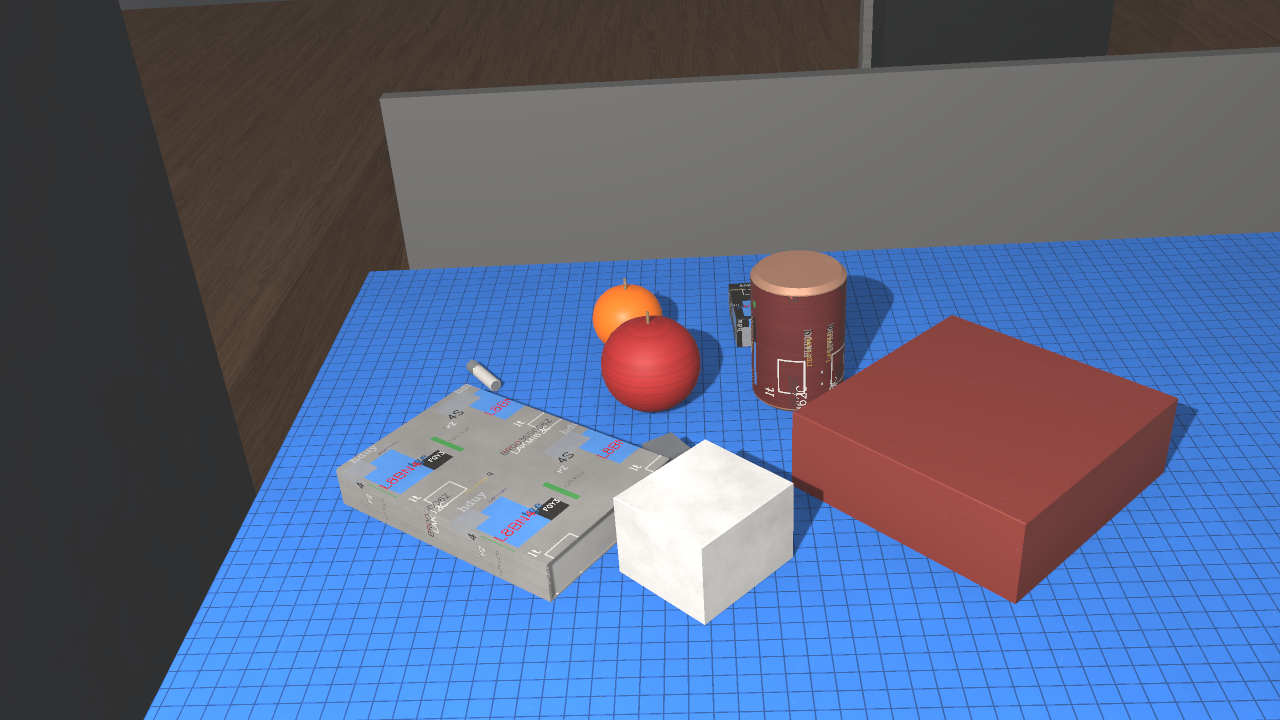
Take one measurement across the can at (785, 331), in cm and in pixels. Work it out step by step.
Actual size ≈ 7.1 cm
Opposite edges: (751, 331), (844, 331)
Apparent size = 844 − 751 = 93 px
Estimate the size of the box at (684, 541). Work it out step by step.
Actual size ≈ 11.5 cm
Opposite edges: (634, 580), (773, 473)
Apparent size = √((773 − 634)² + (580 − 473)²) = 175 px
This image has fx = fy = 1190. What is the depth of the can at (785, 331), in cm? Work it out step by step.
Distance from the camera = focal length × actual size ÷ apparent size = 1190 × 7.1 ÷ 93 = 90.8 cm
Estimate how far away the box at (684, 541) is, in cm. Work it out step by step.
Distance from the camera = focal length × actual size ÷ apparent size = 1190 × 11.5 ÷ 175 = 78.2 cm
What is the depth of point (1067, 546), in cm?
77.1
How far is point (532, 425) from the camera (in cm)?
89.7
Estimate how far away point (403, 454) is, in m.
0.875
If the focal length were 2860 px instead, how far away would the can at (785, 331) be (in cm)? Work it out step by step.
Distance from the camera = focal length × actual size ÷ apparent size = 2860 × 7.1 ÷ 93 = 218.3 cm
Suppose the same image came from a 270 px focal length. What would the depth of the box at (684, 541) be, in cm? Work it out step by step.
Distance from the camera = focal length × actual size ÷ apparent size = 270 × 11.5 ÷ 175 = 17.7 cm
